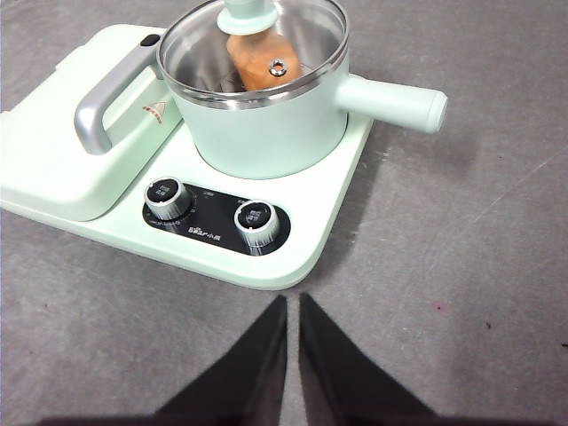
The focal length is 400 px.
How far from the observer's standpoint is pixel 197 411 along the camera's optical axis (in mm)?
67

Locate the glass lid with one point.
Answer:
[256,39]

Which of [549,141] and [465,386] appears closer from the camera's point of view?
[465,386]

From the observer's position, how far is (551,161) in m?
0.395

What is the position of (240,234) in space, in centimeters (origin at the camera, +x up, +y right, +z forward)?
(-1.8, -3.9, 31.2)

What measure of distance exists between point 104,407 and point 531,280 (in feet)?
1.157

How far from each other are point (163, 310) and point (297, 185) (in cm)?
16.1

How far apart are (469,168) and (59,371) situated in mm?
416

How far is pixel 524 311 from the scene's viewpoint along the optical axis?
314mm

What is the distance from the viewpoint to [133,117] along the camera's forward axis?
0.371 meters

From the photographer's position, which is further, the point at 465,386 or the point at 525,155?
the point at 525,155

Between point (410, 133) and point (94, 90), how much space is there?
1.040 ft

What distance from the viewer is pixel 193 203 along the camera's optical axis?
346 millimetres

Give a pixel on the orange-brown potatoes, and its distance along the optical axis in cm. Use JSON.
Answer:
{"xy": [255, 58], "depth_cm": 32.5}

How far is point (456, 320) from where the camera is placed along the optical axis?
1.036 ft

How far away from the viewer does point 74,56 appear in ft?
1.491

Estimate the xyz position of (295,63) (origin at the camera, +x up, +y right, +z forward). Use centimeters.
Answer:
(11.9, 0.4, 32.2)

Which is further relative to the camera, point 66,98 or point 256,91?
point 66,98

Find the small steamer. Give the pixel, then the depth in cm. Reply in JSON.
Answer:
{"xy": [266, 124], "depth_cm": 30.5}

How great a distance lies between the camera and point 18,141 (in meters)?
0.374
